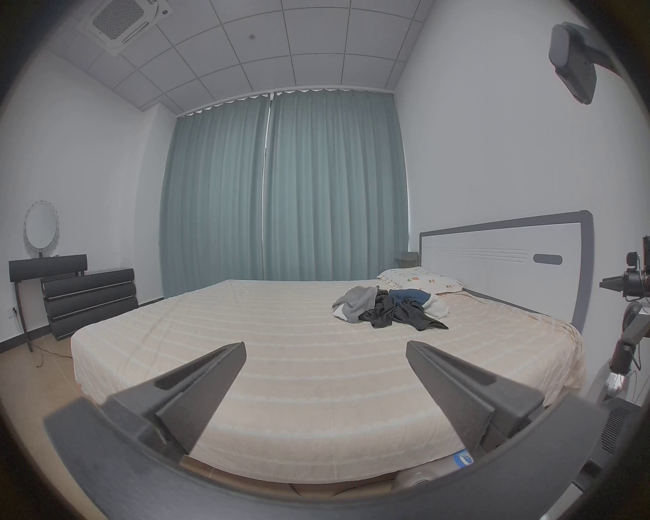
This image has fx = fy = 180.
point column 190, row 170 distance to camera (m): 1.88
point column 345, row 180 distance to camera (m): 1.89
point column 261, row 252 distance to camera (m): 1.94
point column 207, row 203 distance to camera (m): 1.90
point column 242, row 408 distance to camera (m): 0.27
point column 285, row 284 distance to camera (m): 1.48
camera depth of point column 334, row 378 (m): 0.38
